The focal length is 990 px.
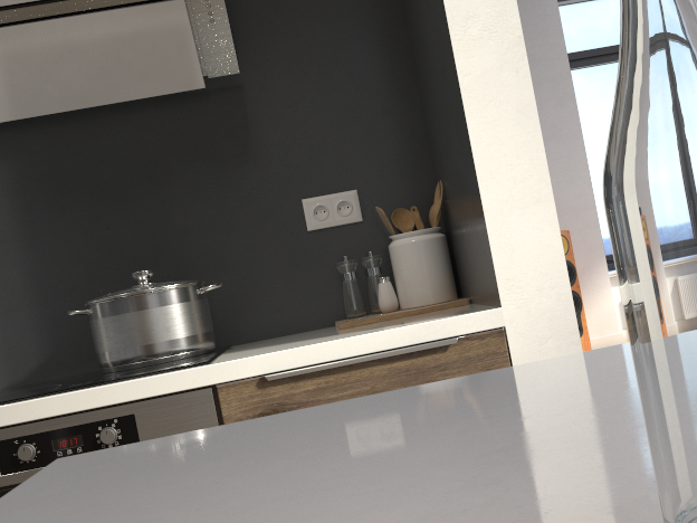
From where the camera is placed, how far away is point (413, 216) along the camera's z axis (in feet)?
8.52

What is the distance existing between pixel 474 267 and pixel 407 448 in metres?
1.62

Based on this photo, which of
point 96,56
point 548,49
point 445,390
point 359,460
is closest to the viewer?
point 359,460

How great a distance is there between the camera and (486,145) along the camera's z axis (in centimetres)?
202

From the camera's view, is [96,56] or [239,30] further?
[239,30]

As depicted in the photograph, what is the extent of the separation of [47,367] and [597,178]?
671cm

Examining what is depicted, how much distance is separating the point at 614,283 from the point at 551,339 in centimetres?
644

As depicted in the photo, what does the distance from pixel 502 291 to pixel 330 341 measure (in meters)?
0.37

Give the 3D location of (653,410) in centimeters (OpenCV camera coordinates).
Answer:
(11, 5, 34)

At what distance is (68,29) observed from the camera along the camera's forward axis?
239cm

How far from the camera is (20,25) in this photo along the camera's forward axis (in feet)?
7.77

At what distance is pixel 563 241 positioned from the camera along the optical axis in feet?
24.7

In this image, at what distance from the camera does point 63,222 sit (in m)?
2.58

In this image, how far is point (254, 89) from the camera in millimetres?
2609

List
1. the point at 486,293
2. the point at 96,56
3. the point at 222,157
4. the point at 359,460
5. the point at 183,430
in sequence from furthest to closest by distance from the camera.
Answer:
the point at 222,157 > the point at 96,56 > the point at 486,293 > the point at 183,430 > the point at 359,460

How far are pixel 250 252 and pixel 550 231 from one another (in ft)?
2.89

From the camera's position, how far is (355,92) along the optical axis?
8.59ft

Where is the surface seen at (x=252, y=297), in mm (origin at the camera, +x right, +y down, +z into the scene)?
(-247, 95, 2596)

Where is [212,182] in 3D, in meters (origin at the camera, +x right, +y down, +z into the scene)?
(-0.35, -0.20, 2.60)

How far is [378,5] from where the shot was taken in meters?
2.63

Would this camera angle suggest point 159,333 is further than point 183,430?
Yes

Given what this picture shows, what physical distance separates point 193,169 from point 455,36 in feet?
2.85

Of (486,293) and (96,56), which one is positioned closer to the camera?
(486,293)
